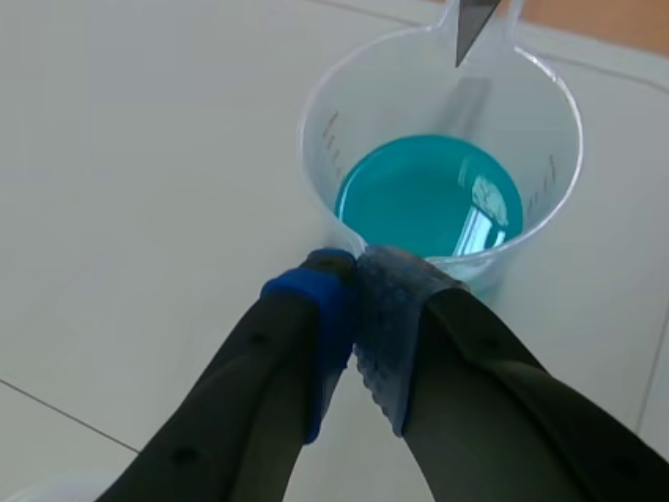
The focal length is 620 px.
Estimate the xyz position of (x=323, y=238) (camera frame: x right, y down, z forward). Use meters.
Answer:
(-0.006, -0.006, 0.292)

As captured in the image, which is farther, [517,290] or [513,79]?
[517,290]

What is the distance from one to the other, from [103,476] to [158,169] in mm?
151

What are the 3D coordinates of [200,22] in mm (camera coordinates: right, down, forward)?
(-77, -132, 353)

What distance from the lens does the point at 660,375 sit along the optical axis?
10.04 inches

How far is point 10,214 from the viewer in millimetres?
313

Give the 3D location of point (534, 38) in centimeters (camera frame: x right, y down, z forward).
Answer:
(10.4, -11.1, 32.8)

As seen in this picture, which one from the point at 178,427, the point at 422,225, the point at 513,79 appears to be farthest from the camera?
the point at 422,225

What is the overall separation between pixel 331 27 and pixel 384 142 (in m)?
0.10

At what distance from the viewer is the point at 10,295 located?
0.967 feet

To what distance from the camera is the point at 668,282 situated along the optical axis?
0.27 meters

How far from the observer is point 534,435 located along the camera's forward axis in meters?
0.07

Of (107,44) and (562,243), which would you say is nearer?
(562,243)

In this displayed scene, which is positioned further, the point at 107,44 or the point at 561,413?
the point at 107,44

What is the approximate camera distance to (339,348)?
0.11m

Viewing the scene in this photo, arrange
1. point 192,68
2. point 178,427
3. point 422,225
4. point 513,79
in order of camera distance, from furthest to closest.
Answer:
point 192,68
point 422,225
point 513,79
point 178,427

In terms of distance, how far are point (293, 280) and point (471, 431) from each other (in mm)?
37

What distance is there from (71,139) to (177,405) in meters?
0.16

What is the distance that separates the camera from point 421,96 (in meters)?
0.26

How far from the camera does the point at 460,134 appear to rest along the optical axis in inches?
10.74

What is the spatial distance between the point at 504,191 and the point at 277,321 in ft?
0.64

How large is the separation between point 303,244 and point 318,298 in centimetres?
19.5

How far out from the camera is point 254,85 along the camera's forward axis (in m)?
0.33
